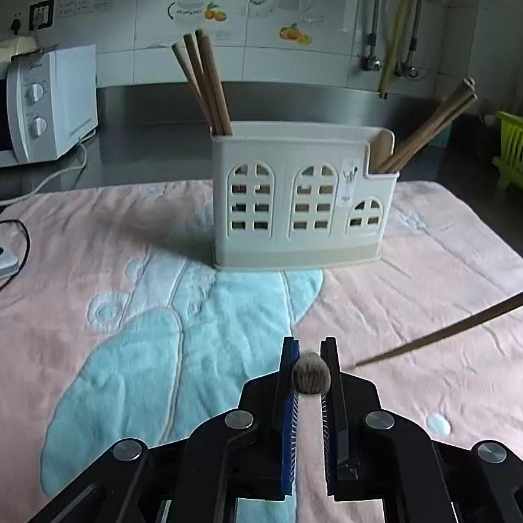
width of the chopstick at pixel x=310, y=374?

11 millimetres

